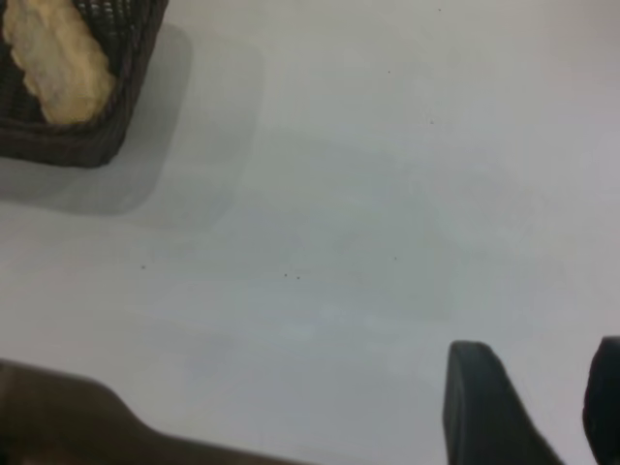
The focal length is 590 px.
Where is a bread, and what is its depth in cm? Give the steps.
Pixel: (61, 58)
Opposite edges: (25, 73), (91, 35)
Apparent size = sqrt((91 - 25)**2 + (73 - 35)**2) = 76 px
Actual size ~ 5.7 cm
Distance = focal length * actual size / apparent size = 590 * 5.7 / 76 = 44.2 cm
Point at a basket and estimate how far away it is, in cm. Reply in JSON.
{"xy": [114, 23], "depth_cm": 50.3}
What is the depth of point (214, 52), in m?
0.530
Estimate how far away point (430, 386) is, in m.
0.413
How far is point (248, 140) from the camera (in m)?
0.491
